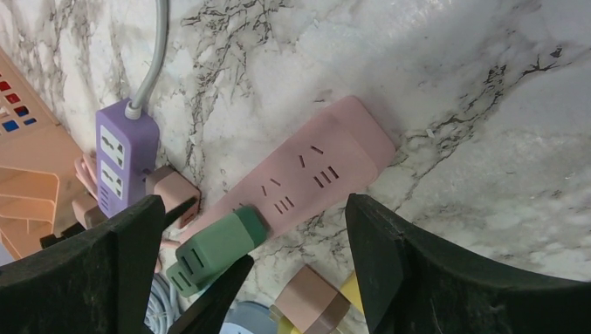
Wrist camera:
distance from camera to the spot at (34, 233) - 584 millimeters
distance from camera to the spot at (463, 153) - 183 millimeters
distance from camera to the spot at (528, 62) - 150 millimeters
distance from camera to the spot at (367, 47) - 184 millimeters
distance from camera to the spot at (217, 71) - 251 millimeters
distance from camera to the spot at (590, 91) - 144 millimeters
